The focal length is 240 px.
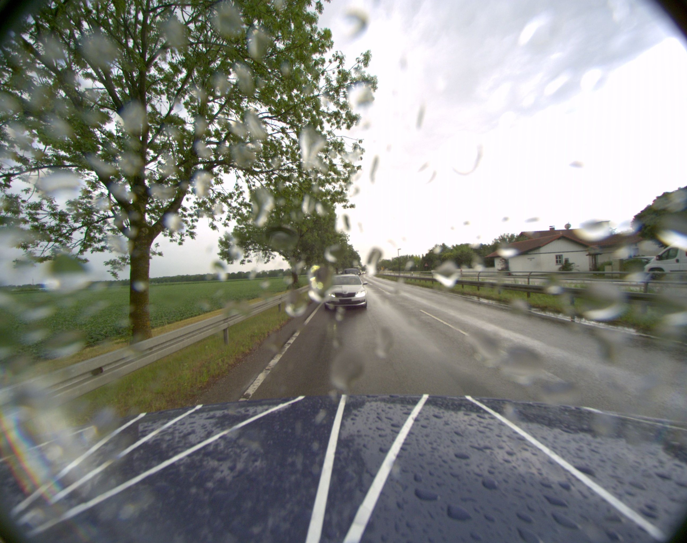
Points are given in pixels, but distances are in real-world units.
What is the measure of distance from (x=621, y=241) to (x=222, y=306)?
48.0m

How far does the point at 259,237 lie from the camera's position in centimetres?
2241

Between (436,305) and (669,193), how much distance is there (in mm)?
21831

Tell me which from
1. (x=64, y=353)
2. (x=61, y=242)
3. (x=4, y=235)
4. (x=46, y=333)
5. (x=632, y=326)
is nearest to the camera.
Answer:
(x=632, y=326)

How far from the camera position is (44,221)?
7151mm

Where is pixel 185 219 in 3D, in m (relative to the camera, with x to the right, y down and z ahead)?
(-7.92, -2.72, 11.96)

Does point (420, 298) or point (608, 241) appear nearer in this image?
point (420, 298)

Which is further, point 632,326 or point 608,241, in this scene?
point 608,241

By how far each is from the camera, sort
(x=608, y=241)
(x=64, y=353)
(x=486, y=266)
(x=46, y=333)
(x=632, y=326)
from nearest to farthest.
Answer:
(x=632, y=326) < (x=64, y=353) < (x=46, y=333) < (x=608, y=241) < (x=486, y=266)

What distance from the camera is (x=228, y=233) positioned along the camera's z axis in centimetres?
2438

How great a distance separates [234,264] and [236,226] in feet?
12.5

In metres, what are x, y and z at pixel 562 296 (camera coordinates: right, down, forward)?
(7.45, 0.77, 8.26)

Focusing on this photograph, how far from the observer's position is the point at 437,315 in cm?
870

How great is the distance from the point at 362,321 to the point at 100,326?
1568 cm

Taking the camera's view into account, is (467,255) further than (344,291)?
Yes

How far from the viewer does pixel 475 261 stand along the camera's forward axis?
39.8m

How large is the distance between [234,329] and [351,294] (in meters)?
5.26

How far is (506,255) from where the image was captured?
105ft

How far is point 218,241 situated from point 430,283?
21065 millimetres

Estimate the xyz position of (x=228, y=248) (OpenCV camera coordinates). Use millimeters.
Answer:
(-10701, -2335, 22105)

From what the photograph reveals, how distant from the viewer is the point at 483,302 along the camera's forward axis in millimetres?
11986

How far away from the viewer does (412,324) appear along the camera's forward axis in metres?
7.30

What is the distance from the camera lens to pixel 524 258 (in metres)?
30.1
